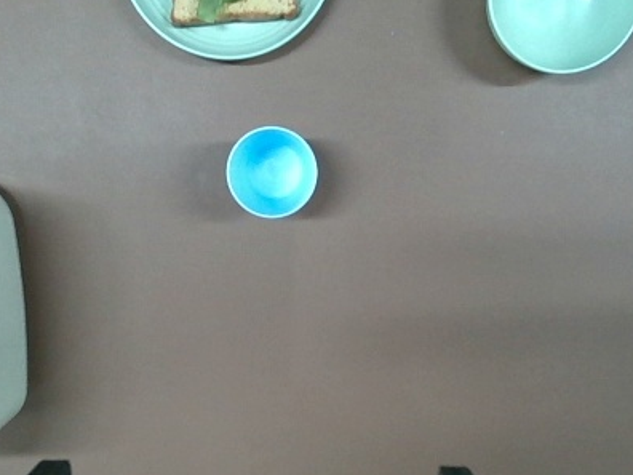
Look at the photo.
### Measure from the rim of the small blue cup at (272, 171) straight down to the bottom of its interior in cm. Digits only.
4.8

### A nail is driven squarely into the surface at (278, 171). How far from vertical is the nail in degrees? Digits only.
8

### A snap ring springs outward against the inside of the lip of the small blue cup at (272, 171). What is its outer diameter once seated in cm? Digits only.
7.3

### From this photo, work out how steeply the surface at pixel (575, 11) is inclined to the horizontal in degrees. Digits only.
17

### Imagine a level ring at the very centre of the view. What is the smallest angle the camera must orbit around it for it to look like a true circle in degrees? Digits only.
7

